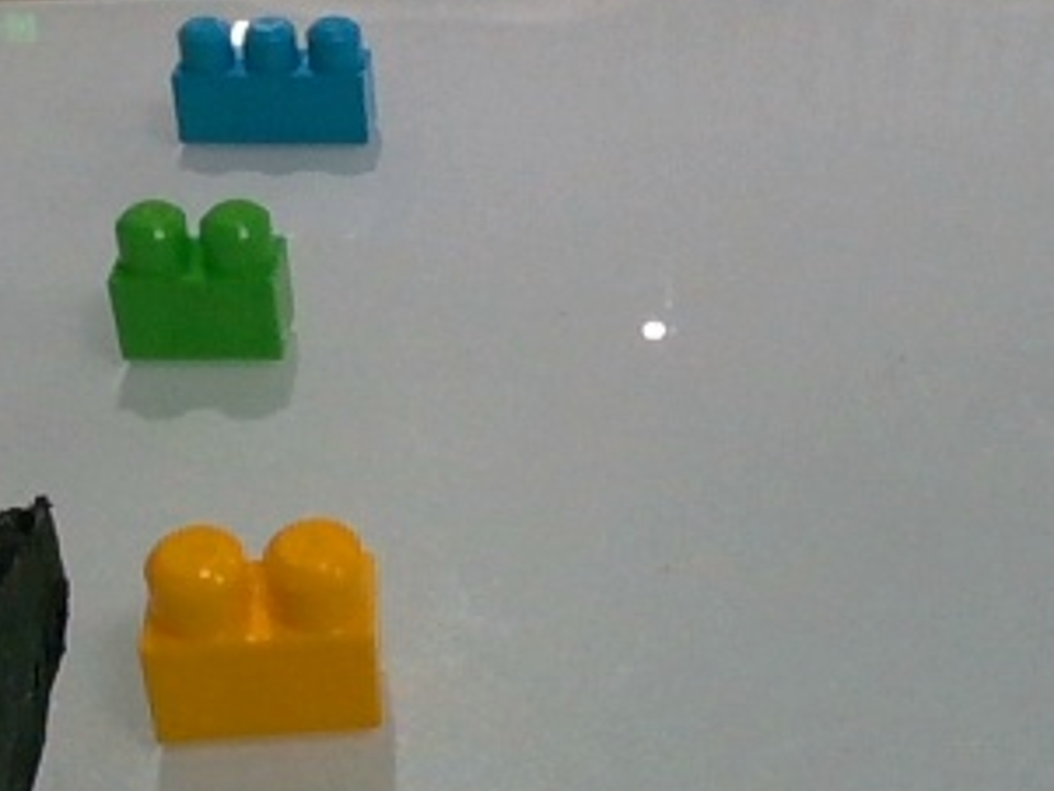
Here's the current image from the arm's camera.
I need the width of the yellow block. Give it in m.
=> 0.065 m.
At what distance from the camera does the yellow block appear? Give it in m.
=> 0.374 m.
